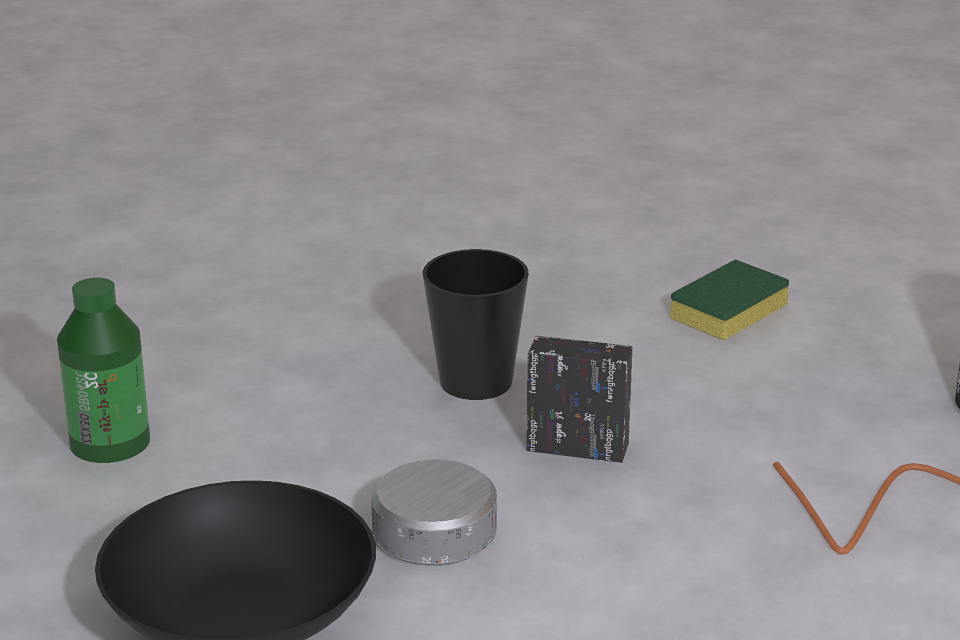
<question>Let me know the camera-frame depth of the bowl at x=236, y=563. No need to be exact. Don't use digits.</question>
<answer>one hundred twenty-eight centimetres</answer>
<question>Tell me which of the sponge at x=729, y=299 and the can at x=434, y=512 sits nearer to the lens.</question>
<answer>the can</answer>
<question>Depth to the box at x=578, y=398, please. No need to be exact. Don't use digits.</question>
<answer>one hundred thirty-eight centimetres</answer>
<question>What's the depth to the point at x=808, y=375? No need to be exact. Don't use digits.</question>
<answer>one hundred fifty-one centimetres</answer>
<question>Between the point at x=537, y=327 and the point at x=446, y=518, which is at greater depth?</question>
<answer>the point at x=537, y=327</answer>
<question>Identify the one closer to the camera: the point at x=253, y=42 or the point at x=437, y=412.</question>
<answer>the point at x=437, y=412</answer>
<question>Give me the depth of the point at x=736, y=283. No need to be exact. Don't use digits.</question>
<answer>one hundred sixty centimetres</answer>
